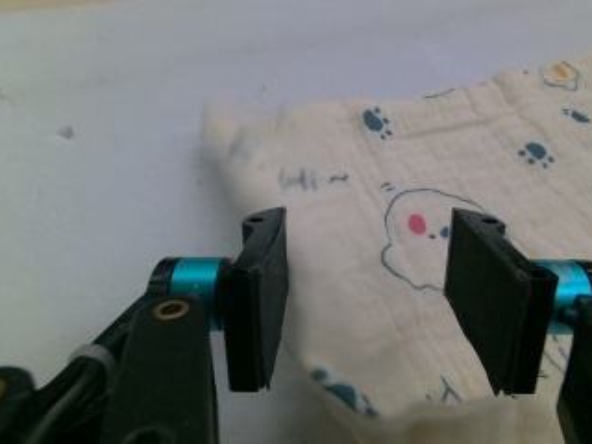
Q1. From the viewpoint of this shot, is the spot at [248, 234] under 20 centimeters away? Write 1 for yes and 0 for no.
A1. 1

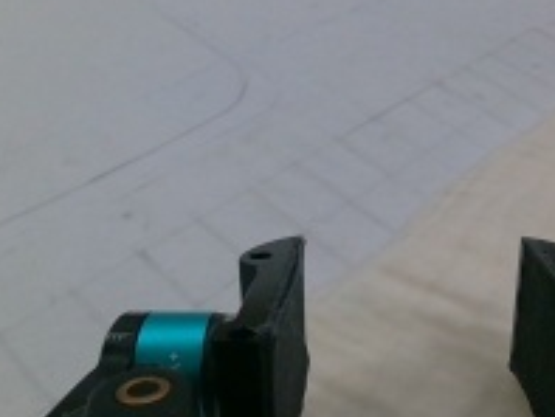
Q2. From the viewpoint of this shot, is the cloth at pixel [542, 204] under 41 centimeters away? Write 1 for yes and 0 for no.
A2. 1

